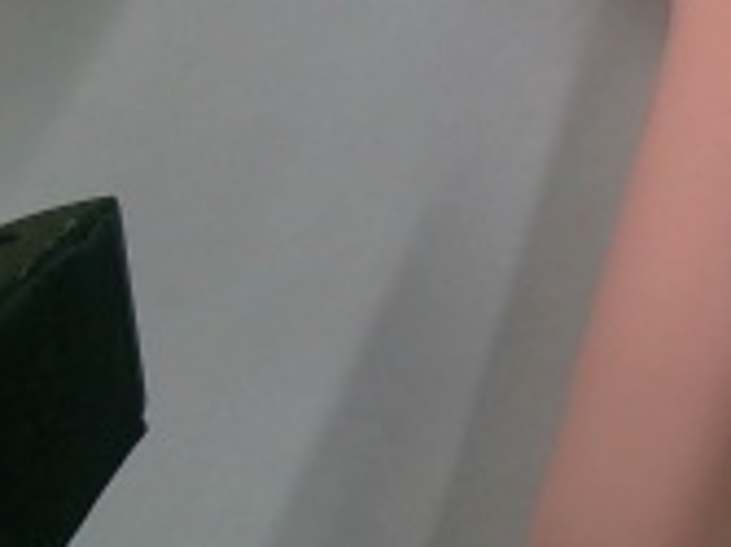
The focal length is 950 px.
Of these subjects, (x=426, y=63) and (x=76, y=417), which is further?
(x=426, y=63)

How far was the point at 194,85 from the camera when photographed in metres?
0.161

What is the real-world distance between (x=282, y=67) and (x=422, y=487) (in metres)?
0.071

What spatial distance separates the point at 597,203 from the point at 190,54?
0.072 metres

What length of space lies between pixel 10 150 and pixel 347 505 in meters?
0.081

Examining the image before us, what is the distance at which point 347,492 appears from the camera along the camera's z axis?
14.1 centimetres

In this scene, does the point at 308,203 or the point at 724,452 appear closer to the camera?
the point at 724,452

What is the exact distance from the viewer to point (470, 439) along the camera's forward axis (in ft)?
0.456

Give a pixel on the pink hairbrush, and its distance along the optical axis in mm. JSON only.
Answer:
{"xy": [715, 282], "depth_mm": 116}

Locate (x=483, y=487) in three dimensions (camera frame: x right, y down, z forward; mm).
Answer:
(17, 31, 137)

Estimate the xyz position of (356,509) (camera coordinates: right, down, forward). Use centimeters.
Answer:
(-0.1, 3.4, 14.0)

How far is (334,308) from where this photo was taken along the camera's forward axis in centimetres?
14.8

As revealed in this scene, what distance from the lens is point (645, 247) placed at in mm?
120

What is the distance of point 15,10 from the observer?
0.171 m

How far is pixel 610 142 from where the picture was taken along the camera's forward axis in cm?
14.5

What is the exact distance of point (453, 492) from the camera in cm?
13.8

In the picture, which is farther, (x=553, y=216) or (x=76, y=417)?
(x=553, y=216)

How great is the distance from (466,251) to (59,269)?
0.076 m
